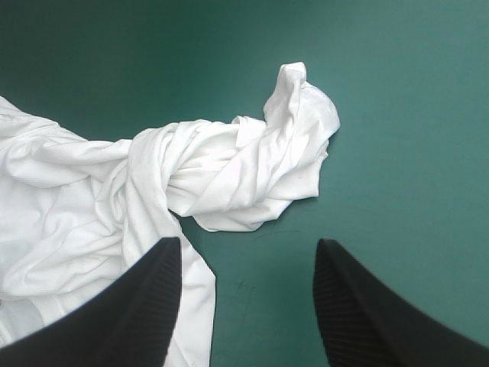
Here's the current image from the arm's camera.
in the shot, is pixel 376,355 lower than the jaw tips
yes
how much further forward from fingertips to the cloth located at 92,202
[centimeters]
19.2 centimeters
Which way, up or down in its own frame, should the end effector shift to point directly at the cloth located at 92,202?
down
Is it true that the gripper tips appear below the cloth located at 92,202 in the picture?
yes
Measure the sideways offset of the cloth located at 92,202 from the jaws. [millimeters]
left 132 millimeters
